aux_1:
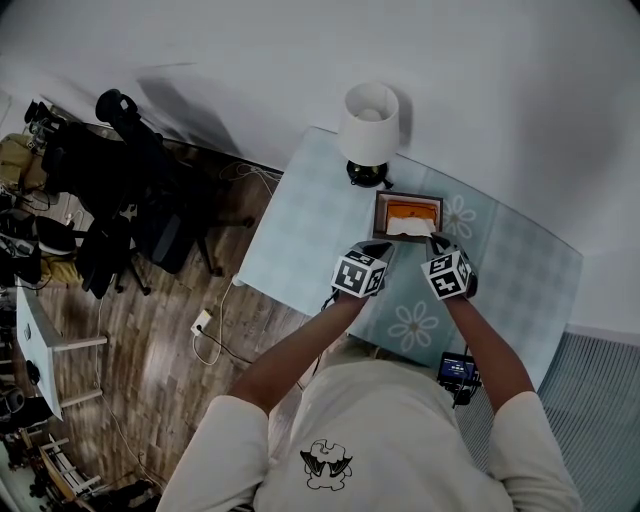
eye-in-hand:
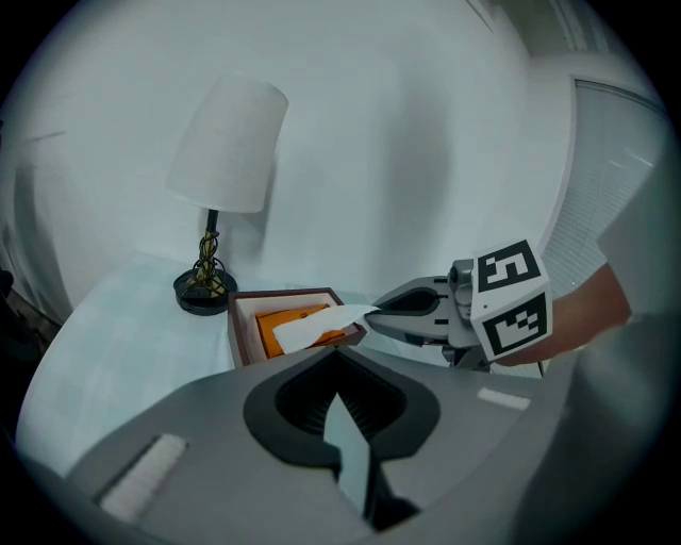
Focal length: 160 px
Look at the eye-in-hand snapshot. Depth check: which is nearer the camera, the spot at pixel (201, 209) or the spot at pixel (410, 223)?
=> the spot at pixel (201, 209)
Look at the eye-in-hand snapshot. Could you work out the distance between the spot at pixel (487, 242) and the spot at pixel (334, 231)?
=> 84.0 cm
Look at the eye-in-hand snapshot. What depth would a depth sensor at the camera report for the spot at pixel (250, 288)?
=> 37.2 cm
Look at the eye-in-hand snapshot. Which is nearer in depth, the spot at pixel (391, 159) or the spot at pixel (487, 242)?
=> the spot at pixel (391, 159)
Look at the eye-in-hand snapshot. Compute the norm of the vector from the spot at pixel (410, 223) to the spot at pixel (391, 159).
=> 20.6 cm
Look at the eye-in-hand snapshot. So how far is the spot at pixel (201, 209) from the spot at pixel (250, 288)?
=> 21.9 cm
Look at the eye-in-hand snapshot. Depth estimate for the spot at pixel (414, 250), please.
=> 54.4 cm
